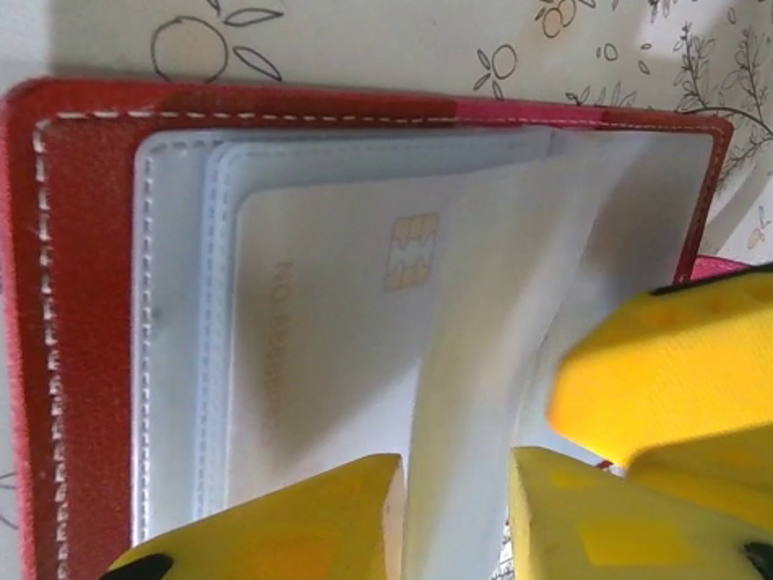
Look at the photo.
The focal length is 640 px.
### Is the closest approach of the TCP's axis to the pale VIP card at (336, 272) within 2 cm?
No

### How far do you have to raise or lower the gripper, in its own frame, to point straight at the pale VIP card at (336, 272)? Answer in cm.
up: 3.1

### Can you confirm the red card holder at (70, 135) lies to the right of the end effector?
No

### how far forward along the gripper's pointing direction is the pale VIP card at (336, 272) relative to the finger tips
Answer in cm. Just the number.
0.8

